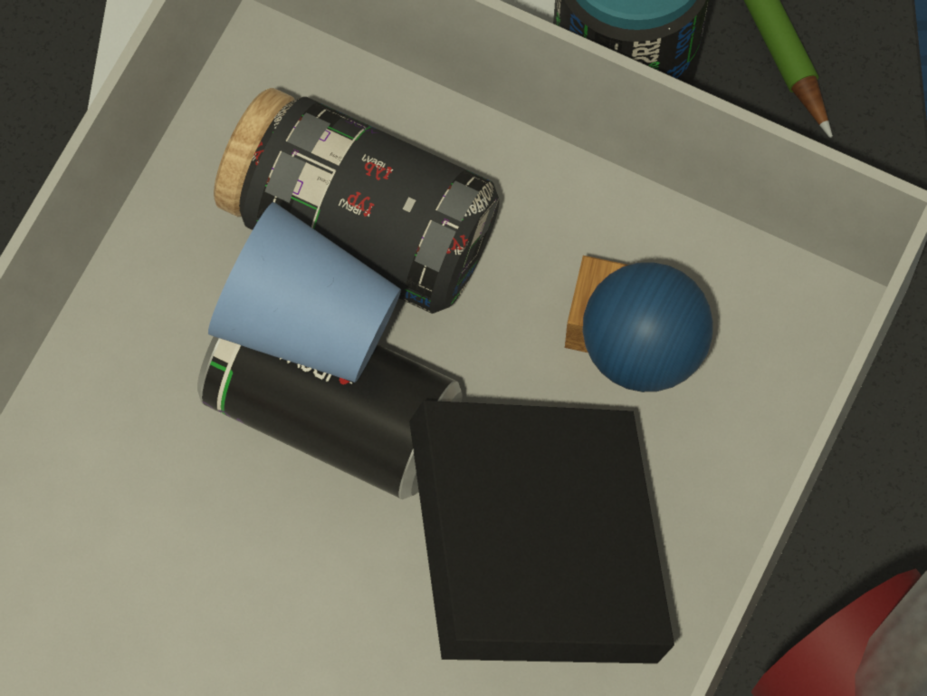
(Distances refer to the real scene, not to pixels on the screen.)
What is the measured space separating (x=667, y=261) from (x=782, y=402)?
9.8cm

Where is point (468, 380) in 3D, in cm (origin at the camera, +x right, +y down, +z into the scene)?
(0.3, 1.7, 157.9)

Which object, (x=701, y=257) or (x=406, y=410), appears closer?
(x=406, y=410)

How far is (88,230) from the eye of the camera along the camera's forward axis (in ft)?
5.162

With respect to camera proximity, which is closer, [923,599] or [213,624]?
[923,599]

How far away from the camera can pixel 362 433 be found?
1.505 meters

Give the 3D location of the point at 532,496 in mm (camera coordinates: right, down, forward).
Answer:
(34, 72, 1473)

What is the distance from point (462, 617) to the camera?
142.5cm

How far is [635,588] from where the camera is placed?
4.808ft

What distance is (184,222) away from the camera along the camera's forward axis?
160.9 centimetres

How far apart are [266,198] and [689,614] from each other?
0.303m

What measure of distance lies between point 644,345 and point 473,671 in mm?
189

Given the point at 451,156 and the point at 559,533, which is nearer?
the point at 559,533

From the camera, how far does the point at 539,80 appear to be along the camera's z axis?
157.4 cm

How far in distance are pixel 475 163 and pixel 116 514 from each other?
0.270 metres

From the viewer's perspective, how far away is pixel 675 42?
154.7cm

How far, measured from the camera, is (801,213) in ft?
5.142
